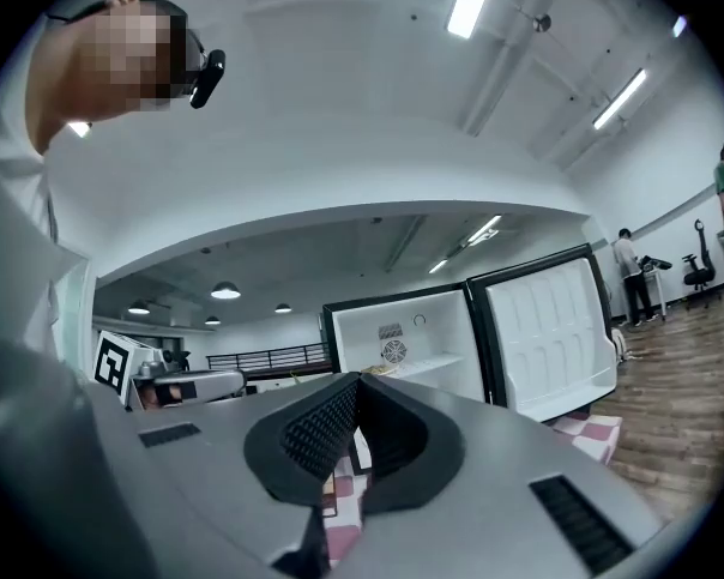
I want to know how far point <444, 144> is from point <200, 242>. In m, please.
Answer:
2.85
Quick sanity check: point <410, 299> more than 0.2 metres out from the camera? Yes or no?
Answer:
Yes
Depth to point <276, 127>, please. In m, please.
Answer:
1.54
Which has more distance from the camera: point <487, 170> or point <200, 242>?
Answer:
point <487, 170>
what depth is point <444, 144> at
In m, please.
Answer:
1.73
What distance is point <357, 191> from the camera at, in m?
Answer:
1.44
